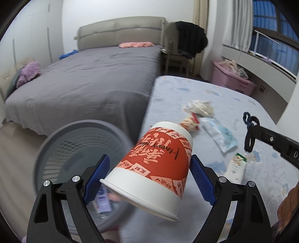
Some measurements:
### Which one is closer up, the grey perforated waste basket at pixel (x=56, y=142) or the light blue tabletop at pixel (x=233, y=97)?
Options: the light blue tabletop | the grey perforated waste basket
the grey perforated waste basket

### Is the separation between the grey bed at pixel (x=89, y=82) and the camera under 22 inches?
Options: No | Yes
Yes

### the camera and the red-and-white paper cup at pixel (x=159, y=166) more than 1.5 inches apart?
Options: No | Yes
Yes

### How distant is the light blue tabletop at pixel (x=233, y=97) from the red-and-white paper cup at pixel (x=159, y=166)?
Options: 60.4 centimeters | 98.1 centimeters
60.4 centimeters

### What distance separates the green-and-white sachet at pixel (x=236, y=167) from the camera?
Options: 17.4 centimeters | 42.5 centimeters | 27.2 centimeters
17.4 centimeters

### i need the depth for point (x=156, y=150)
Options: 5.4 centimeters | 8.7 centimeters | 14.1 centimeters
8.7 centimeters

